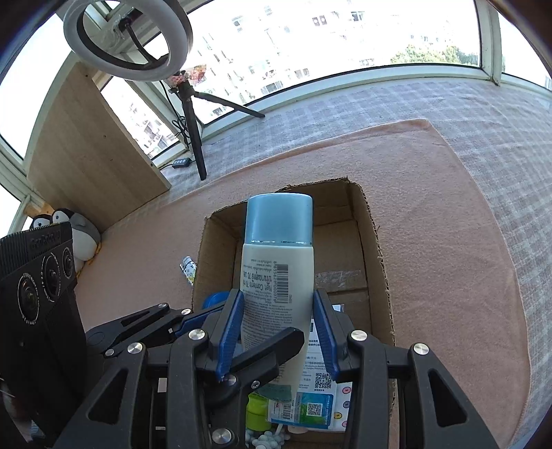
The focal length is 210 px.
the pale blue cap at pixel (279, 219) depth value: 11.9 cm
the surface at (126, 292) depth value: 35.5 cm
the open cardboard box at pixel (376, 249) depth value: 14.9 cm
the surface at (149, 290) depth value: 32.5 cm
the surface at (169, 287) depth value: 30.6 cm
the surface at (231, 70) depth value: 36.9 cm
